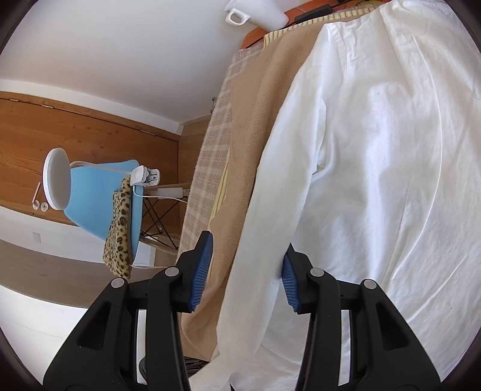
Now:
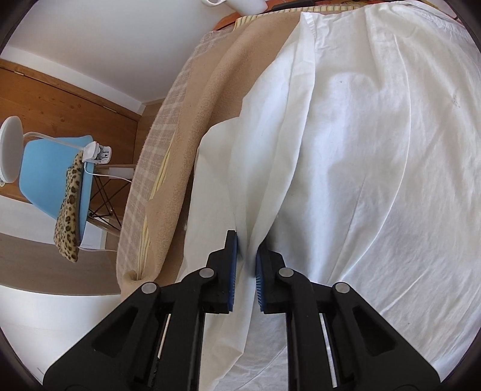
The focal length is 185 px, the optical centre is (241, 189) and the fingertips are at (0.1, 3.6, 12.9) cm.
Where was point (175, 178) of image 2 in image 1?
[236, 195]
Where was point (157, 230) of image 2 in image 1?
[219, 244]
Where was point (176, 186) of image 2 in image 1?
[237, 203]
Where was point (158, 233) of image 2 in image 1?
[220, 247]
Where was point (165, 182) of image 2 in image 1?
[225, 200]
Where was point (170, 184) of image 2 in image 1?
[231, 201]
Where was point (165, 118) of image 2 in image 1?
[215, 139]
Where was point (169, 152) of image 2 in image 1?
[226, 172]
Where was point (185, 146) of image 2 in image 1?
[243, 166]
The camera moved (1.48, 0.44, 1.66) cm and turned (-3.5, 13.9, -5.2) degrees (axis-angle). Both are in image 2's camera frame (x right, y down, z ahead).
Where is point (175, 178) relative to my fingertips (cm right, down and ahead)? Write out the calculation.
Same point in image 1: (236, 195)
Lens distortion: too large to triangulate
Depth ≈ 15.8 cm
Right of the camera ≈ -5.9 cm
Down from the camera ≈ -1.0 cm
Offset = (right, down, depth) − fingertips = (-5.9, -1.0, 15.8) − (0.1, 3.6, 12.9) = (-6.0, -4.6, 2.9) cm
Would the fingertips close on that exact spot? no
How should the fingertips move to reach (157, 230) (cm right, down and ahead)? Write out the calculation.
Same point in image 1: (219, 244)
Lens distortion: too large to triangulate
Depth ≈ 15.9 cm
Right of the camera ≈ -8.0 cm
Down from the camera ≈ 3.9 cm
Offset = (right, down, depth) − fingertips = (-8.0, 3.9, 15.9) − (0.1, 3.6, 12.9) = (-8.1, 0.3, 3.0) cm
Would the fingertips close on that exact spot? no
